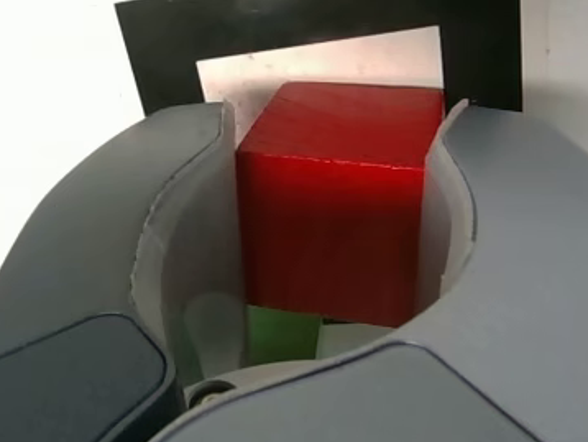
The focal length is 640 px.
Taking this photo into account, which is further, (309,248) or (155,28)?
(155,28)

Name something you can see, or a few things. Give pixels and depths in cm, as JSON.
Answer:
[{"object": "red cube", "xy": [337, 201], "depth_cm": 12.3}]

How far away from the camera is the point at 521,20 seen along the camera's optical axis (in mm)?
151

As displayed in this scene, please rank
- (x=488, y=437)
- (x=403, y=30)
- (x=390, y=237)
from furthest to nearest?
(x=403, y=30) → (x=390, y=237) → (x=488, y=437)

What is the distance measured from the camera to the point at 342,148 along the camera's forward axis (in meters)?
0.125

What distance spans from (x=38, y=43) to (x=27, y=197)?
51mm

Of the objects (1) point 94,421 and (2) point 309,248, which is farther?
(2) point 309,248

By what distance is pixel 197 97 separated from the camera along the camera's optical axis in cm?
17.0

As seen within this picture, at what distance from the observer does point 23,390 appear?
68 mm

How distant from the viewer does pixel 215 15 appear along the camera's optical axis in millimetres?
158

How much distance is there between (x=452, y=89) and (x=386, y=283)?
60mm

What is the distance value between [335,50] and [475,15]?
0.034 meters

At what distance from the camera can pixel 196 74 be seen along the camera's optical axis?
0.546ft

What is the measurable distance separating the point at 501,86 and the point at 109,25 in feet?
0.331

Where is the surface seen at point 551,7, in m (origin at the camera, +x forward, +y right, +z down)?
(0.149, 0.059, -0.049)

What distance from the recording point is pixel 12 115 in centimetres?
17.9

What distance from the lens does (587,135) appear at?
16.4 centimetres

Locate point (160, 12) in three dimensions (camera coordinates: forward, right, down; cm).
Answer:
(15.9, -3.4, -5.3)
